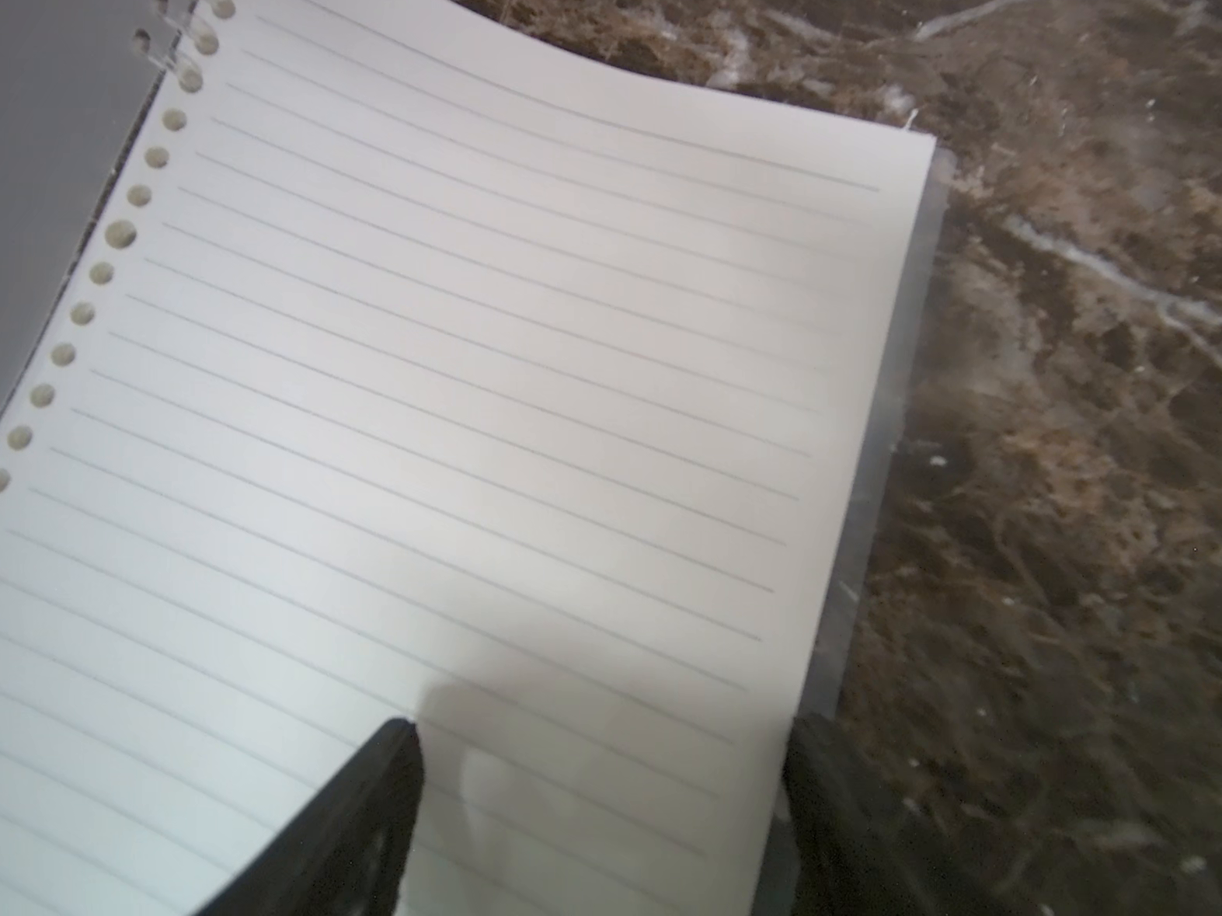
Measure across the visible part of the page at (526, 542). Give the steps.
Actual size: about 18.2 cm
Opposite edges: (2, 415), (818, 613)
Size in the image = sqrt((818 - 2)^2 + (613 - 415)^2) = 840 px
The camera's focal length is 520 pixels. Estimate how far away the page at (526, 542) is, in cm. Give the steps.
Depth = focal length * actual size / size in the image = 520 * 18.2 / 840 = 11.3 cm
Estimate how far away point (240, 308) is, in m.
0.117
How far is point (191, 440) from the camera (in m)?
0.111
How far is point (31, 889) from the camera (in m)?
0.095
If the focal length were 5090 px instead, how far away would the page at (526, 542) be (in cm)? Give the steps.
Depth = focal length * actual size / size in the image = 5090 * 18.2 / 840 = 110.3 cm
